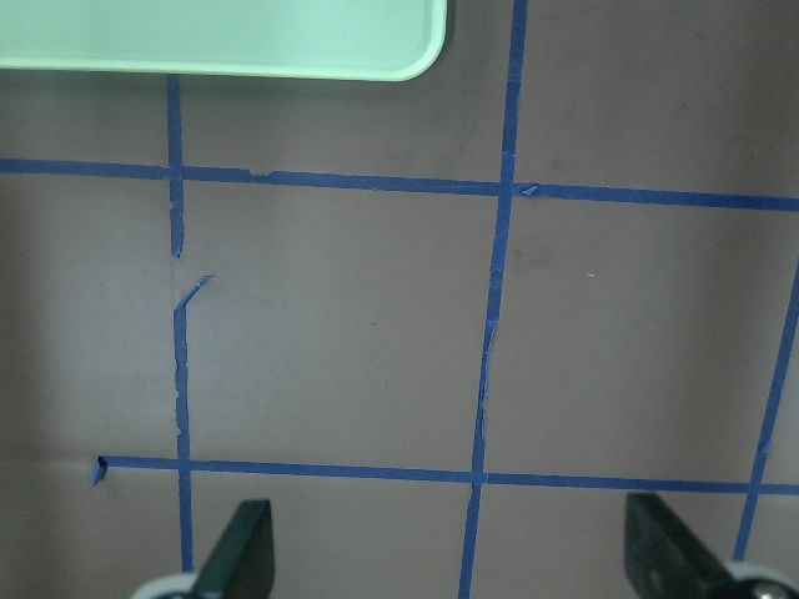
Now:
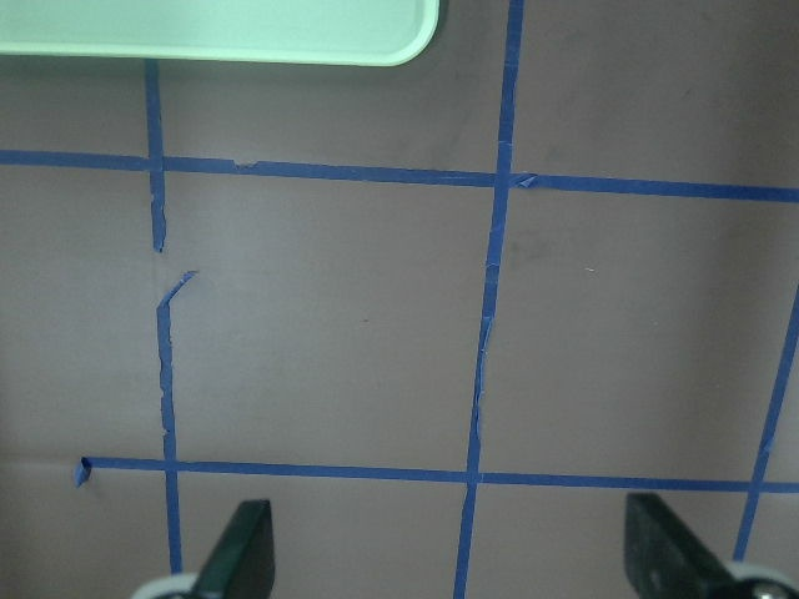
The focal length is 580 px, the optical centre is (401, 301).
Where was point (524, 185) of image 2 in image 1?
[527, 194]
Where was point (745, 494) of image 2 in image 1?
[744, 495]
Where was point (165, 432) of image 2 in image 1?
[179, 432]
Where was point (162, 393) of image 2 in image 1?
[177, 394]
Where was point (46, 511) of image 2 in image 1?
[63, 509]
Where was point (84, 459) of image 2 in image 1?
[100, 458]
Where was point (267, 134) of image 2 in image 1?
[282, 145]
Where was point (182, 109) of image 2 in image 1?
[201, 121]
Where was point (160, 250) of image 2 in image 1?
[178, 255]
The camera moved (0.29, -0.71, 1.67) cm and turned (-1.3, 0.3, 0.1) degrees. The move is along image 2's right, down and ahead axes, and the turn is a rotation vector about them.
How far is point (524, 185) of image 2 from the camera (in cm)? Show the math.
Same point in image 1: (527, 194)
Lens distortion: small
Corrected for the turn = (527, 194) rotated by (1.3, -0.3, -0.1) degrees = (524, 180)
Disparity in y = 180 - 185 = -5 px, too small to triangulate
Depth ≈ 41.3 cm
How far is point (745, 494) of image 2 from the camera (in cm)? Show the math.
Same point in image 1: (744, 495)
Lens distortion: small
Corrected for the turn = (744, 495) rotated by (1.3, -0.3, -0.1) degrees = (738, 479)
Disparity in y = 479 - 494 = -15 px
Pixels from centre = 479 - 301 = 178 px
Depth = (focal length × move down - pixels from centre × move ahead) / disparity = (580 × (-0.71) - 178 × 1.67) / (-15) = (-411.8 - 297.26) / (-15) = -709.06 / (-15) = 47.3 cm
